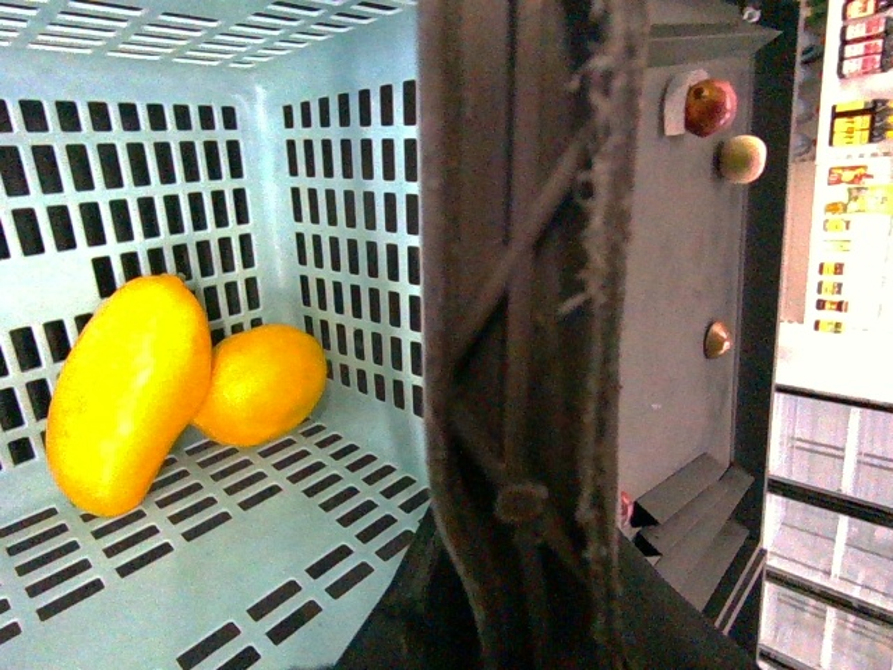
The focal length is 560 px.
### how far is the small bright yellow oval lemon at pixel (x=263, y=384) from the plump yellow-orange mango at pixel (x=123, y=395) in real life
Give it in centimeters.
7.1cm.

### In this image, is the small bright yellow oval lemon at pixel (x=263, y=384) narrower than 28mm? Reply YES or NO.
NO.

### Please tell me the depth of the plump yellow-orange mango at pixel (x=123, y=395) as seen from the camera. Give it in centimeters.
26.5cm.

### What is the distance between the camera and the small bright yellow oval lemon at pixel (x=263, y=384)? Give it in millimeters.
314mm.

